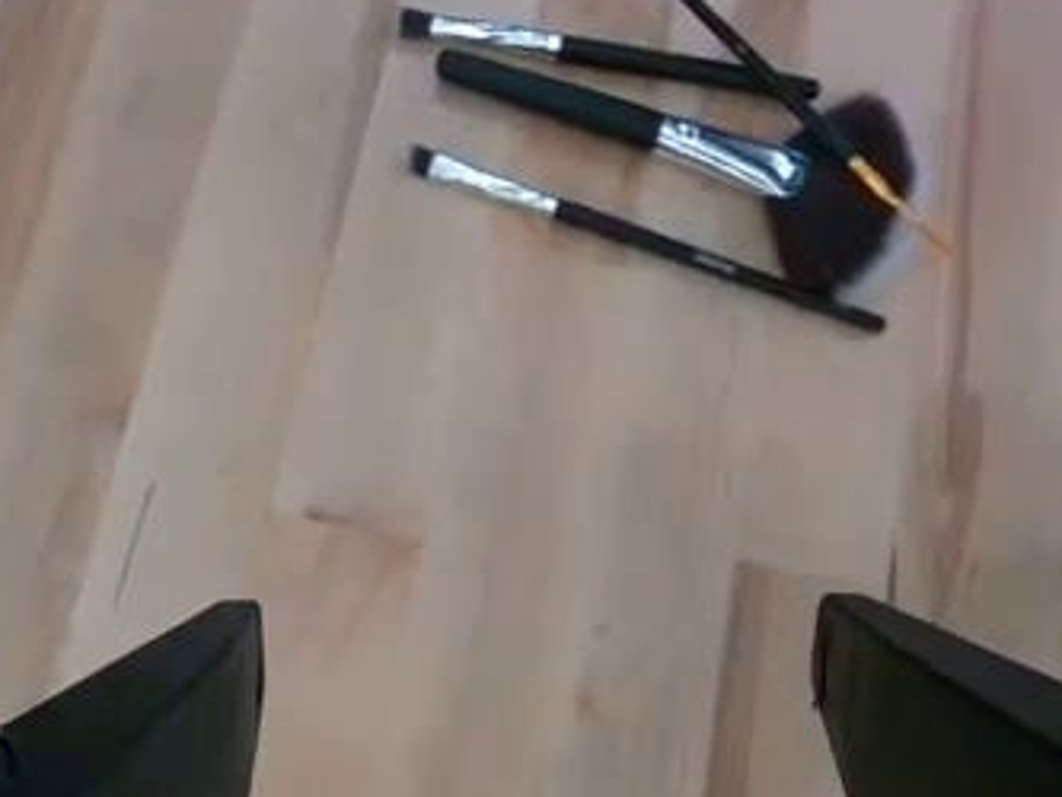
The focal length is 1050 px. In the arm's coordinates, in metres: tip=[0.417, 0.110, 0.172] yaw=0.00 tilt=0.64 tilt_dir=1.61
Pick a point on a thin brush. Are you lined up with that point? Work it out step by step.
Thin brush: pixel (738, 43)
Going straight down, the gripper lands at: (525, 732)
Gap right in the picture ~ 0.068 m
Gap up in the picture ~ 0.208 m
Picture right, in the arm's axes = (cos(yaw), sin(yaw)) = (cos(0.00), sin(0.00)) = (1.000, 0.000)
Picture up, in the arm's axes = (-sin(yaw), cos(yaw)) = (0.000, 1.000)
Move = gap right * picture right + gap up * picture up = 0.068 * (1.000, 0.000) + 0.208 * (0.000, 1.000) = (0.068, 0.208) m
Goal = tip + move = (0.417, 0.110) + (0.068, 0.208) = (0.485, 0.318) m
Distance to move = sqrt(0.068**2 + 0.208**2) = 0.219 m
Lined up (within 0.02 m)? 0.219 >= 0.02, so no
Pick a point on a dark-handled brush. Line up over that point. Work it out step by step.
Dark-handled brush: pixel (441, 167)
Going straight down, the gripper lands at: (525, 732)
Gap right in the picture ~ -0.024 m
Gap up in the picture ~ 0.167 m
Picture right, in the arm's axes = (cos(yaw), sin(yaw)) = (cos(0.00), sin(0.00)) = (1.000, 0.000)
Picture up, in the arm's axes = (-sin(yaw), cos(yaw)) = (0.000, 1.000)
Move = gap right * picture right + gap up * picture up = -0.024 * (1.000, 0.000) + 0.167 * (0.000, 1.000) = (-0.024, 0.167) m
Goal = tip + move = (0.417, 0.110) + (-0.024, 0.167) = (0.393, 0.277) m
Distance to move = sqrt((-0.024)**2 + 0.167**2) = 0.169 m
Lined up before the move (within 0.02 m)? 0.169 >= 0.02, so no
